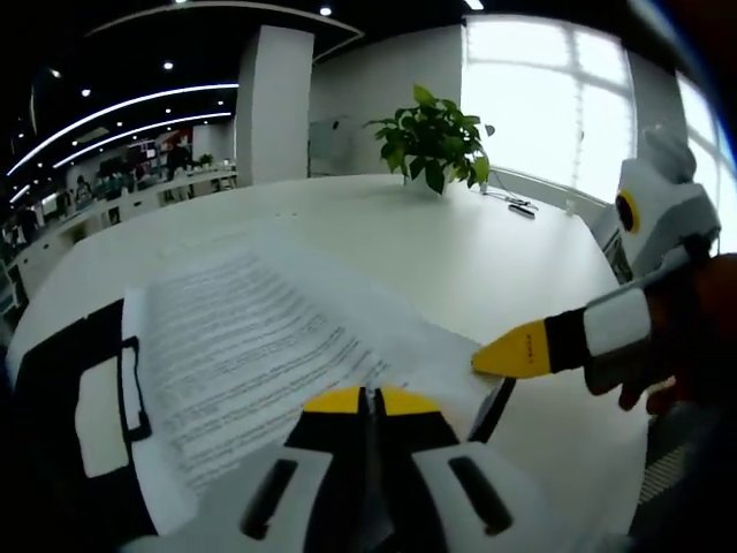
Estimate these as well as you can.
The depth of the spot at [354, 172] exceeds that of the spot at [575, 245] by 2446 mm.
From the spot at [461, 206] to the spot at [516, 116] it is 1847 mm.
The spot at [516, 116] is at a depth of 1537 mm.
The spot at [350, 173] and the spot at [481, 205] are 2583 mm apart.
